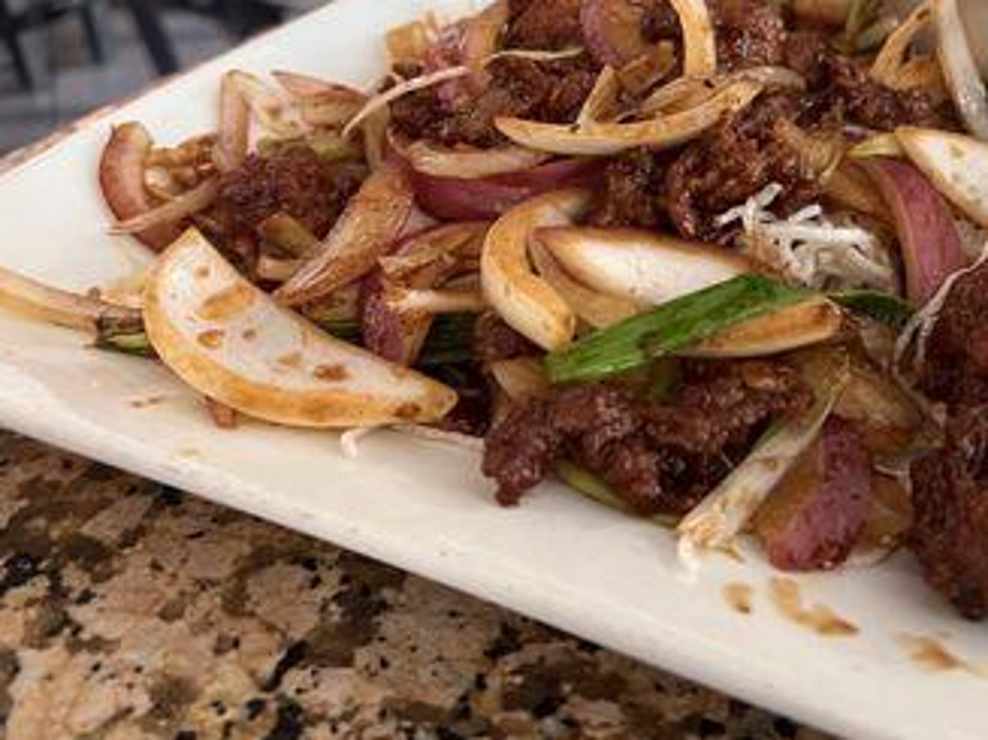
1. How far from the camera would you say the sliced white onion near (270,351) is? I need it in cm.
approximately 32.1 centimeters
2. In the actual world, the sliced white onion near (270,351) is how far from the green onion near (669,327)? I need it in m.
approximately 0.072 meters
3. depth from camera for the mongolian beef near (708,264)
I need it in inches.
approximately 12.9 inches
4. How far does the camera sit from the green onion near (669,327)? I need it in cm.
approximately 31.1 centimeters
